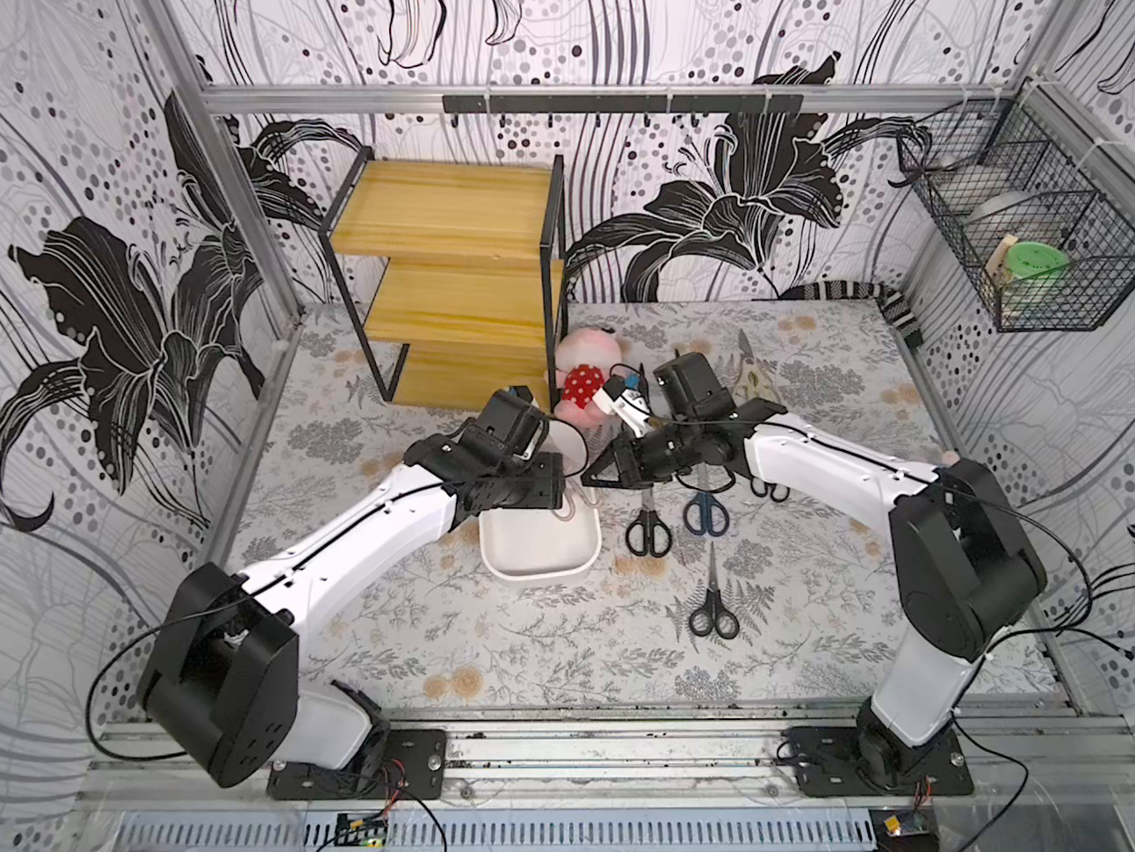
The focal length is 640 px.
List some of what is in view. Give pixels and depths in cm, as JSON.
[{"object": "medium black handled scissors", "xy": [712, 615], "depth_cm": 85.8}, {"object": "black hook rail", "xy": [452, 103], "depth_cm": 92.1}, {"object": "green lid in basket", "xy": [1026, 258], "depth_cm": 81.2}, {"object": "black yellow connector box", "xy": [907, 841], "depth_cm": 72.5}, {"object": "aluminium base rail", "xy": [568, 757], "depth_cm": 76.7}, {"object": "white vented cable duct", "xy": [722, 830], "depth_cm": 71.0}]
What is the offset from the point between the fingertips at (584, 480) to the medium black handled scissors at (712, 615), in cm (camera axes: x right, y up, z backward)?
17.2, -18.2, -0.6
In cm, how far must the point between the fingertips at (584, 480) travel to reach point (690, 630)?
24.4
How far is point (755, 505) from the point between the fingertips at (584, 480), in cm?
29.2
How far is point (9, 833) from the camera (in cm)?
65.9
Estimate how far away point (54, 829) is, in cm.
71.7
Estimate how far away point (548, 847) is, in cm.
70.9
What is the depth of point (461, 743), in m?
0.78
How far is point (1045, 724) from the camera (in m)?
0.79
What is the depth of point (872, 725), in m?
0.67
